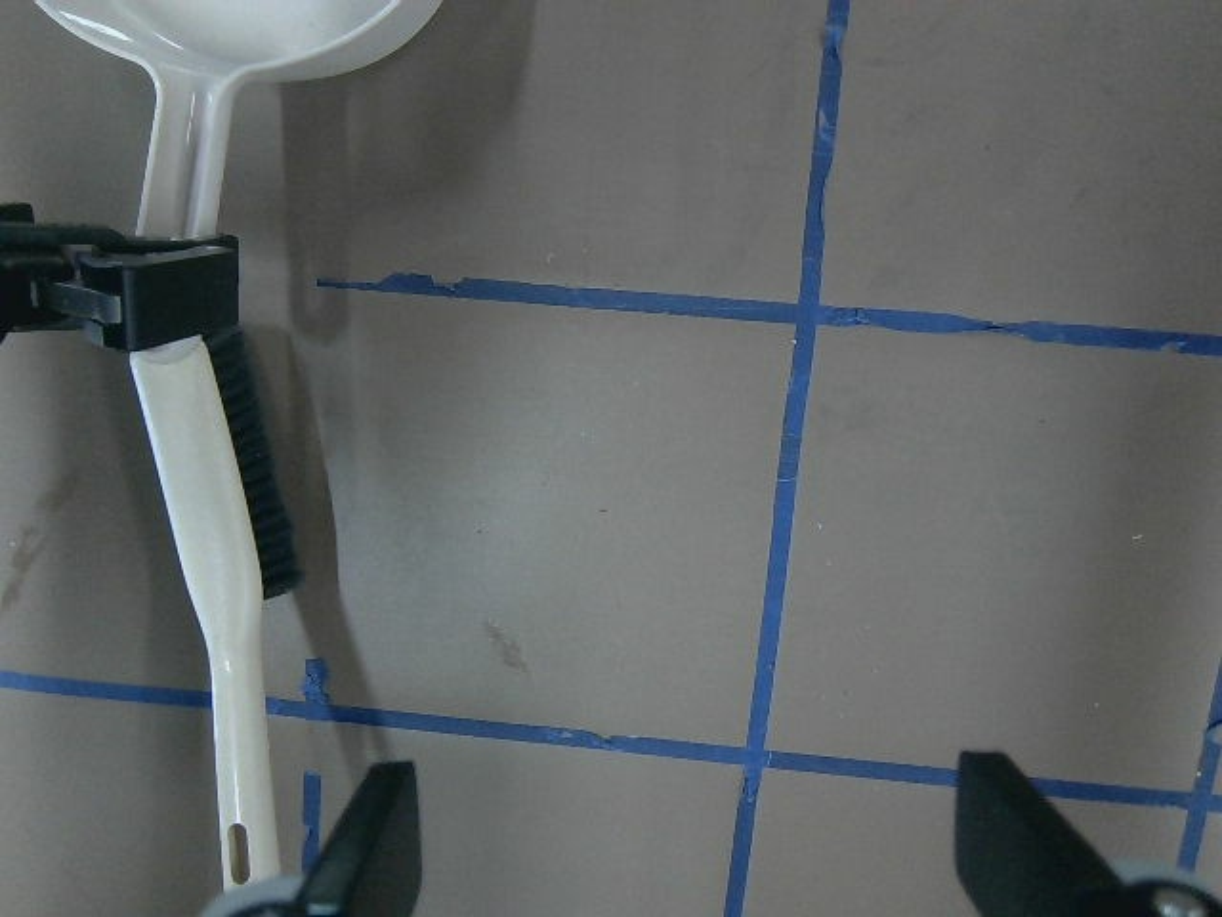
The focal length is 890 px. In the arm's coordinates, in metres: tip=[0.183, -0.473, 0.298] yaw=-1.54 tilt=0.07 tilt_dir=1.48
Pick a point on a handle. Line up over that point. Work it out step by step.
Handle: pixel (176, 383)
Where the gripper would land: (679, 509)
Gap right in the picture ≈ -0.230 m
Gap up in the picture ≈ 0.071 m
Picture right, in the arm's axes = (cos(yaw), sin(yaw)) = (cos(-1.54), sin(-1.54)) = (0.031, -1.000)
Picture up, in the arm's axes = (-sin(yaw), cos(yaw)) = (1.000, 0.031)
Move = gap right × picture right + gap up × picture up = -0.230 × (0.031, -1.000) + 0.071 × (1.000, 0.031) = (0.064, 0.232) m
New position = tip + move = (0.183, -0.473) + (0.064, 0.232) = (0.247, -0.241) m
Length of the move = √(0.064² + 0.232²) = 0.241 m
Lined up before the move (within 0.02 m)? 0.241 ≥ 0.02, so no
